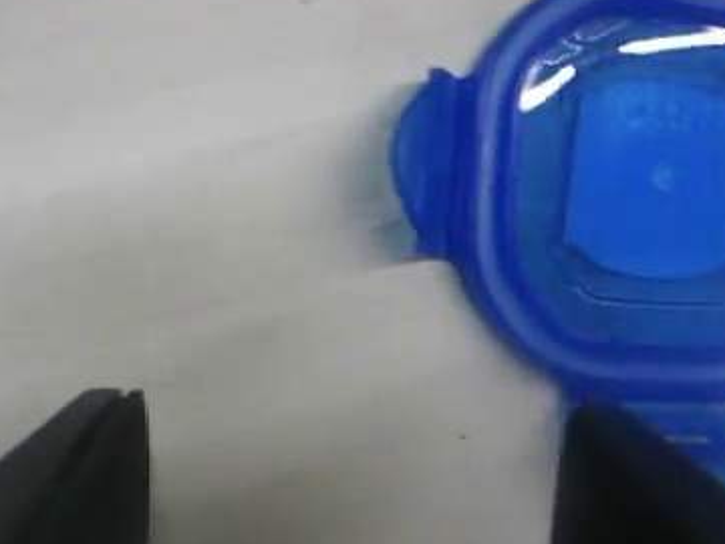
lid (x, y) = [661, 182]
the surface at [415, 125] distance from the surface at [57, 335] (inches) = 3.0
